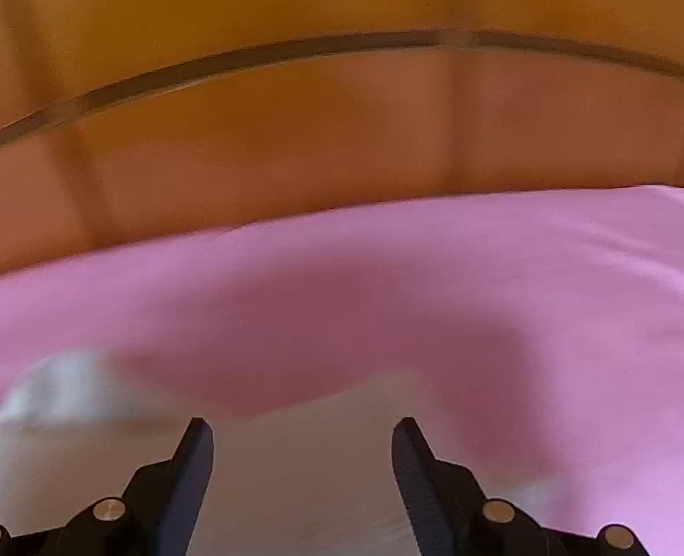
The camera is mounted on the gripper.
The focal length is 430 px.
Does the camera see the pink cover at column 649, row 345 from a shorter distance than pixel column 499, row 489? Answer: No
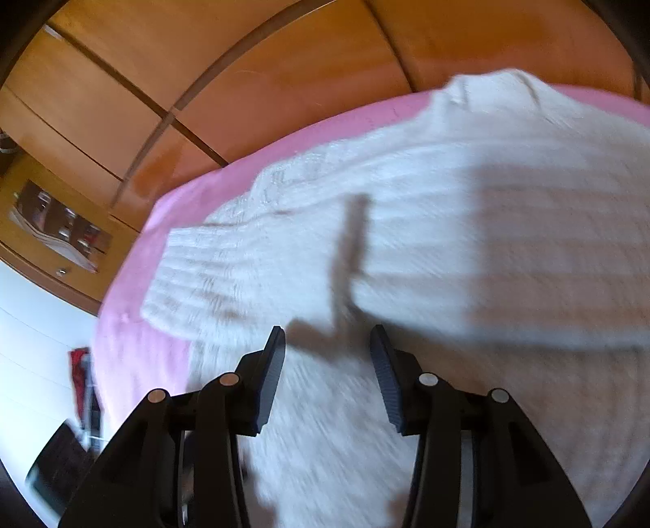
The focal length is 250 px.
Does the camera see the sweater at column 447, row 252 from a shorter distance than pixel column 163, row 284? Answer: Yes
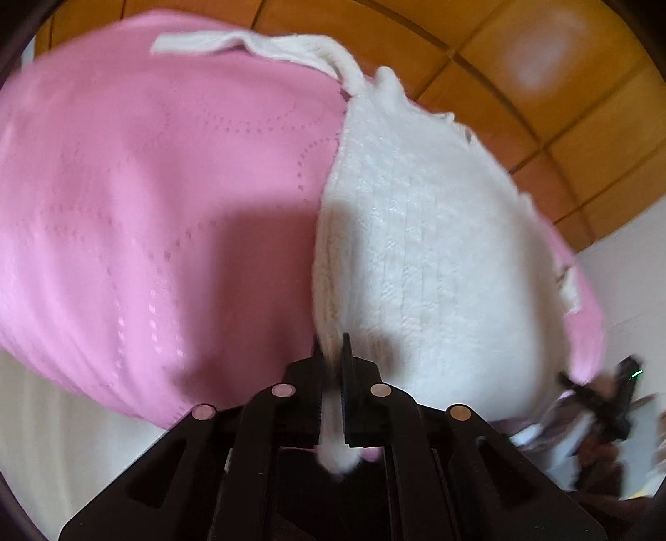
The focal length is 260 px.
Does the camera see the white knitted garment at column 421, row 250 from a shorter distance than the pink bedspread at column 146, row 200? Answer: No
